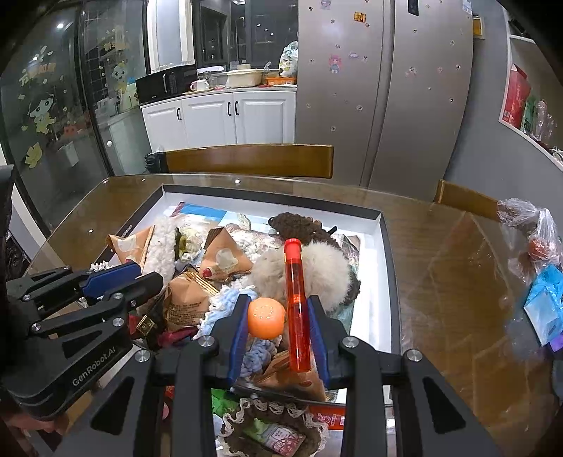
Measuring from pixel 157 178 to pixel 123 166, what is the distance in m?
1.746

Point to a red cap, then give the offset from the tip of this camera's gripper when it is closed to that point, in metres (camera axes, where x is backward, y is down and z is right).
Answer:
(292, 248), offset (-0.007, -0.033, 0.008)

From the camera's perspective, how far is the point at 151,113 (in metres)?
1.361

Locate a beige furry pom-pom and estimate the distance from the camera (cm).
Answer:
(316, 270), 14.9 cm

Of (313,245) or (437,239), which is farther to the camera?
(437,239)

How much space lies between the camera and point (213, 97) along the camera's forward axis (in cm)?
126.3

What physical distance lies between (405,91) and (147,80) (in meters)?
1.812

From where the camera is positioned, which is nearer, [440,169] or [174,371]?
[174,371]

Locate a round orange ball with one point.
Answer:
(266, 318)

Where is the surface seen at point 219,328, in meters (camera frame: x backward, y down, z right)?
(-0.087, 0.037, -0.025)

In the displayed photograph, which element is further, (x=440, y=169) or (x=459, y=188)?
(x=440, y=169)

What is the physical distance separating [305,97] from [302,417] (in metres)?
1.127

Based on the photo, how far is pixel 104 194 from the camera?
0.374 metres

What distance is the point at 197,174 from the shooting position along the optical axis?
15.57 inches

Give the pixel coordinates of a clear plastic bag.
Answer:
(545, 237)

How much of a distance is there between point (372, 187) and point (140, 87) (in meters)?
1.964

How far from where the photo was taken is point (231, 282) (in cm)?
18.7

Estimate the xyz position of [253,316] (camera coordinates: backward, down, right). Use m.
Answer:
(-0.105, 0.038, -0.013)

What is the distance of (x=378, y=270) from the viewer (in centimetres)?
21.6

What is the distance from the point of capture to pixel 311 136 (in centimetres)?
102.5

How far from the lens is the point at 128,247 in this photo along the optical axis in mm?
182
